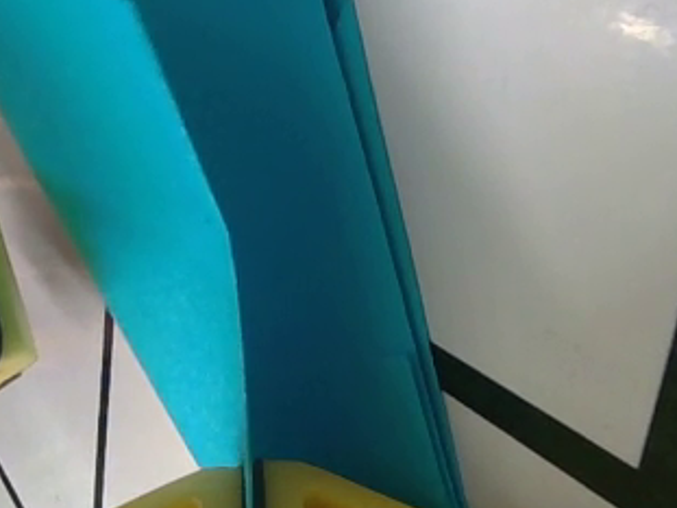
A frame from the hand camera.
* **pixel (281,175)–the paper near (197,101) distance (m):** 0.015
* **direct distance pixel (349,413)–pixel (299,151) (m):** 0.028
* **depth reading for the paper near (197,101) (m):** 0.098
* **pixel (360,432) camera range (m):** 0.091
* **distance from camera to pixel (299,151) (m):** 0.091
* **pixel (462,83) to pixel (360,432) dist (m):** 0.037
